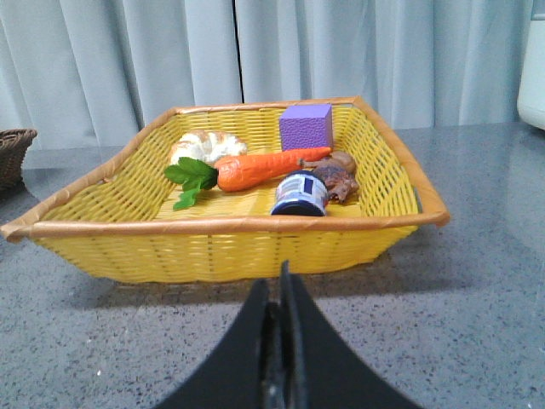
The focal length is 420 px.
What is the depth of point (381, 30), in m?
0.685
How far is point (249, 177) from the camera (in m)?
0.470
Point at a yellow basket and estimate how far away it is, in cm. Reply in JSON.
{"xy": [112, 223], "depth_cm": 26.4}
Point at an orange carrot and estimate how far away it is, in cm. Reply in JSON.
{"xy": [243, 172], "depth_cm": 46.6}
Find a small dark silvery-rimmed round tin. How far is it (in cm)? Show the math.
Location: (301, 193)
Edges: (276, 192), (327, 194)
Size in pixels = √((327 - 276)² + (194 - 192)²) = 51 px
Actual size ≈ 4.4 cm
Depth = focal length · actual size / size in pixels = 420 · 4.4 / 51 = 36.2 cm
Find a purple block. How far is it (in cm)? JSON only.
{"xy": [305, 123], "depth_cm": 51.6}
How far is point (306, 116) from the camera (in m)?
0.518
